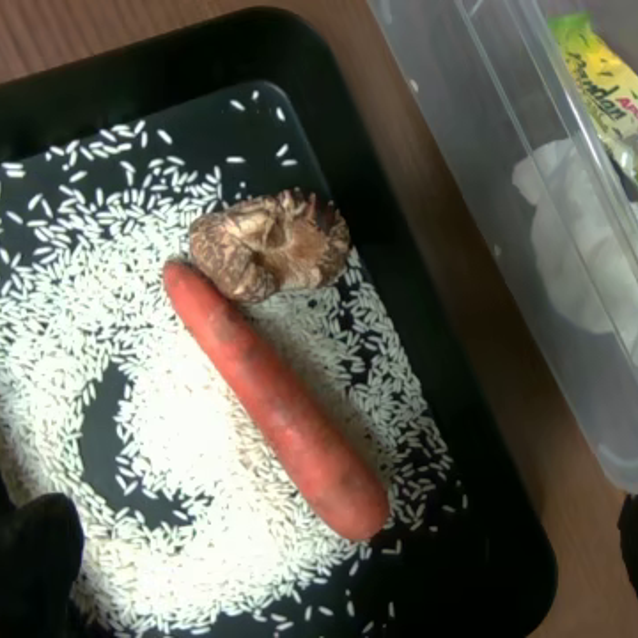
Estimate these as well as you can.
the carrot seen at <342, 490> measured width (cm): 2.3
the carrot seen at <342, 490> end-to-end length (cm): 13.4
